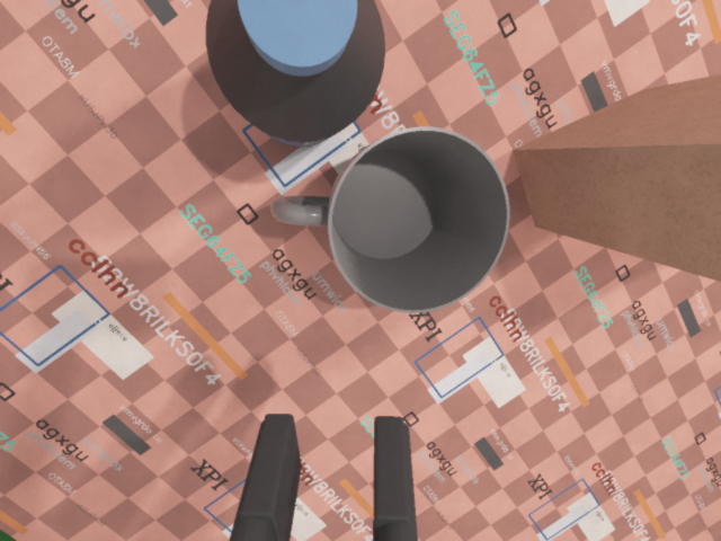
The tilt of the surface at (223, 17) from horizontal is 57°.
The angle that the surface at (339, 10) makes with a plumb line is 90°.
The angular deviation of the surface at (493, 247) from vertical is 3°.
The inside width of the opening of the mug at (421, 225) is 8.4 centimeters.
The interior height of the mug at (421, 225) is 7.8 centimeters.
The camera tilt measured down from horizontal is 72°.
